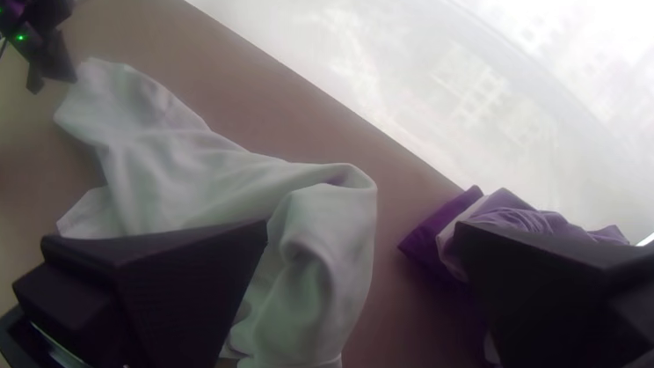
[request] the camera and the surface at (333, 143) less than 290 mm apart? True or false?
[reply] False
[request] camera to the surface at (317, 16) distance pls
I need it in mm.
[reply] 649
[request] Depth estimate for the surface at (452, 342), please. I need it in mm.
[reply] 335
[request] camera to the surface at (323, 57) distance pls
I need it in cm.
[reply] 70.4
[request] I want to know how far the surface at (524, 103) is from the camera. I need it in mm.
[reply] 513
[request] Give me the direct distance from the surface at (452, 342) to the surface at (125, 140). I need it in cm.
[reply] 50.5
